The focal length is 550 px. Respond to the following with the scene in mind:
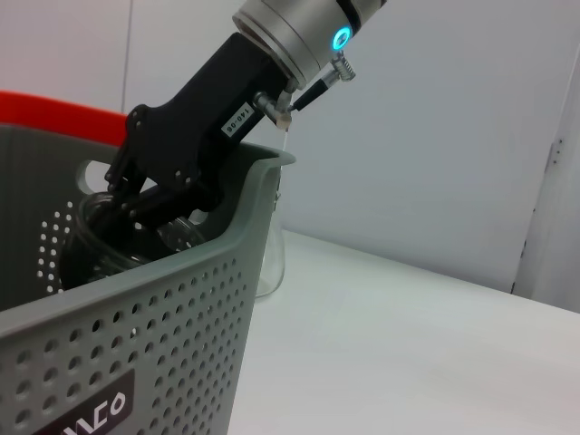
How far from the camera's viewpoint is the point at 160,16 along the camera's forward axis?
0.743 m

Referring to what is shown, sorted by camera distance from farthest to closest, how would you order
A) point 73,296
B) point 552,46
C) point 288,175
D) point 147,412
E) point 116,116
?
point 288,175 > point 552,46 > point 116,116 > point 147,412 > point 73,296

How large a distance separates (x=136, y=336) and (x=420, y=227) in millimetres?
717

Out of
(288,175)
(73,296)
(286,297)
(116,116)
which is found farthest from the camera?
(288,175)

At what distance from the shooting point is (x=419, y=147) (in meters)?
0.855

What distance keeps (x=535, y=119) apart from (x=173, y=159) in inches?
25.23

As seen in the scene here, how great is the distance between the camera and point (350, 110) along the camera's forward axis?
87.9cm

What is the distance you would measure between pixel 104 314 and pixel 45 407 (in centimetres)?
3.4

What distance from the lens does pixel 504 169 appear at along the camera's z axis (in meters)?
0.822

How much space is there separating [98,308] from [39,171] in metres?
0.270

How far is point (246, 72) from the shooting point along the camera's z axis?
0.320m

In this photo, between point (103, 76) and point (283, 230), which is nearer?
point (103, 76)

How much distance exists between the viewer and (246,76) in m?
0.319

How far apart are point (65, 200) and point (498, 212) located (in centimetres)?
64.1

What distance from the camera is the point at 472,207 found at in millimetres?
846

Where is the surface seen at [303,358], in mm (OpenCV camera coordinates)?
(17, 125, 503)

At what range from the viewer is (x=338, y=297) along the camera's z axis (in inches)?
26.34

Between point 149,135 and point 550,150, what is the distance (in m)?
0.657

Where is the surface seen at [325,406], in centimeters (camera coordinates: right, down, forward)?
(3.2, 14.5, 43.3)

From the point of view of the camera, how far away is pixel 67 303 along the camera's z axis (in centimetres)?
17.0

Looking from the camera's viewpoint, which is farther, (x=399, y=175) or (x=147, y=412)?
(x=399, y=175)

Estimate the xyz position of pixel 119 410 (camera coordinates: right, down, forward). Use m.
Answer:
(-0.065, 0.074, 0.218)

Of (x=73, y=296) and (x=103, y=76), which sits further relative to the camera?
(x=103, y=76)
